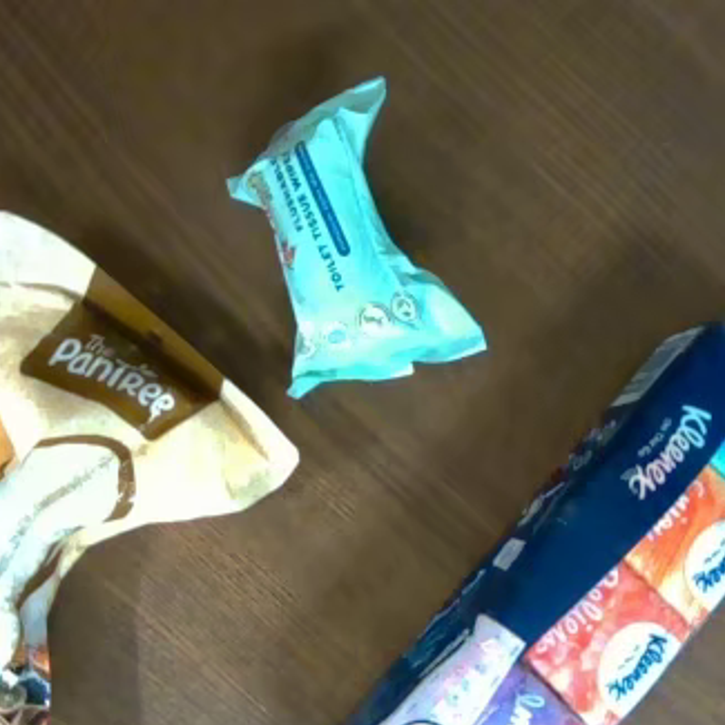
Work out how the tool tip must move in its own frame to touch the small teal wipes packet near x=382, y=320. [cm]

Left by 0.3 cm, down by 2.3 cm, forward by 19.7 cm.

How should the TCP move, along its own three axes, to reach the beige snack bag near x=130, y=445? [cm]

Left by 9.7 cm, down by 6.1 cm, forward by 16.5 cm.

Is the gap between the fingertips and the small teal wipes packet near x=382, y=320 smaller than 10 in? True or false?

True.

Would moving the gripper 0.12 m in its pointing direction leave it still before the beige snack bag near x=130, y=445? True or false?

True.

